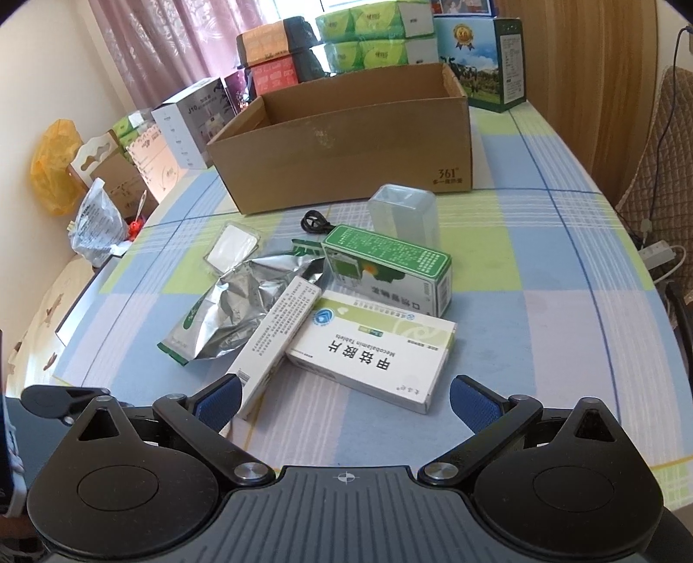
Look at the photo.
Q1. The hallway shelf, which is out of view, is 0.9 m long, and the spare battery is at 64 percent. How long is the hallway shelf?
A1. The hallway shelf is 0.9 m long.

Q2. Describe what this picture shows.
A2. A black gripper reaches over a table with a checked cloth, where small boxes, a shiny packet and a clear plastic container sit in front of a big open carton.

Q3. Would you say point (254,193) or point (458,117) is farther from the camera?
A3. point (254,193)

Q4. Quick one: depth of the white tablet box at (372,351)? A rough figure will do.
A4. around 24 cm

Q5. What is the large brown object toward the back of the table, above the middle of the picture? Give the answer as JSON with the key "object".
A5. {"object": "open cardboard box"}

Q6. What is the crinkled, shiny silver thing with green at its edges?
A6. A foil packet

